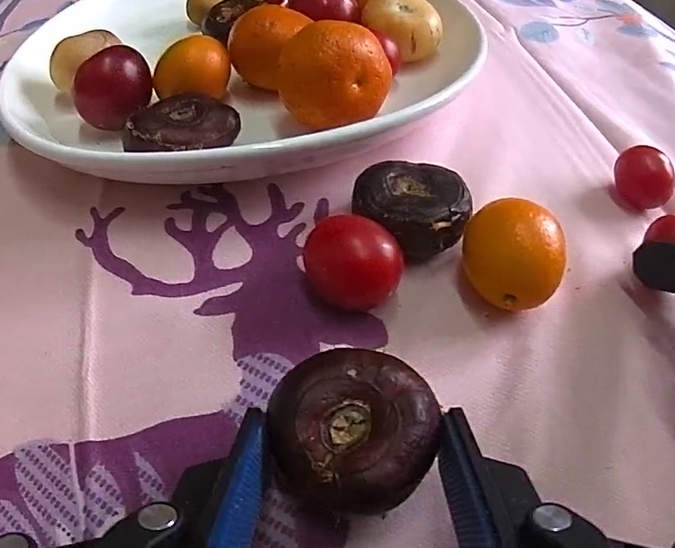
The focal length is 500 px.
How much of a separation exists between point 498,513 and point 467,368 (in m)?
0.076

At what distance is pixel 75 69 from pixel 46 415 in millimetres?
163

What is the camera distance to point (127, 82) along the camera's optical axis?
0.191 meters

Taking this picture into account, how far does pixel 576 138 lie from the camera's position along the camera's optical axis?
0.235 meters

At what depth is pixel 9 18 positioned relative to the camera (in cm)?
33.8

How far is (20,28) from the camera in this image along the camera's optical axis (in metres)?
0.327

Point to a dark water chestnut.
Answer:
(355, 428)

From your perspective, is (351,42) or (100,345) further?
(351,42)

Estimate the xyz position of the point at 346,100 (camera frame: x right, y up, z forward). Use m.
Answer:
(0.003, 0.067, 0.184)

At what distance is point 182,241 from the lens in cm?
17.8

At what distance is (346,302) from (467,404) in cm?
4.8

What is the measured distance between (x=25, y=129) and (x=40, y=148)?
0.062ft

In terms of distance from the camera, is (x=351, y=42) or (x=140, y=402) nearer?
(x=140, y=402)

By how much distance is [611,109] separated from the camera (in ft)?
0.844

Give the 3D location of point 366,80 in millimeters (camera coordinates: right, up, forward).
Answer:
(11, 75, 184)

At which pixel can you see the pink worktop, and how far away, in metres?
(565, 105), 0.254 metres

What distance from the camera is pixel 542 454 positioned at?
134 mm

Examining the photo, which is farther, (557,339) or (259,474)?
(557,339)

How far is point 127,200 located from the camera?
192mm
